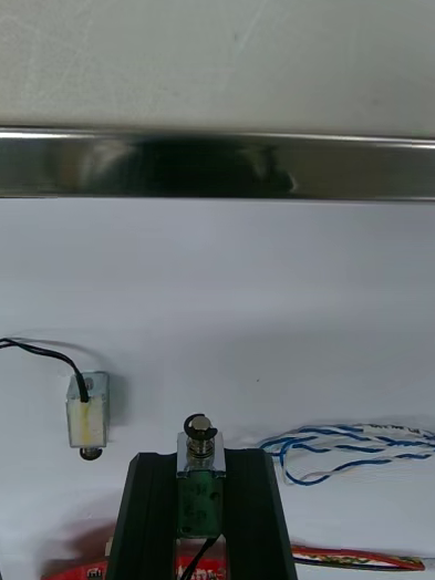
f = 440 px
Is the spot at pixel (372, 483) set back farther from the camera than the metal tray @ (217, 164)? Yes.
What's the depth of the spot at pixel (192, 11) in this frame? About 0.088 m.
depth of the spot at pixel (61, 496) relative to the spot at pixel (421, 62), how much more About 0.060 m.
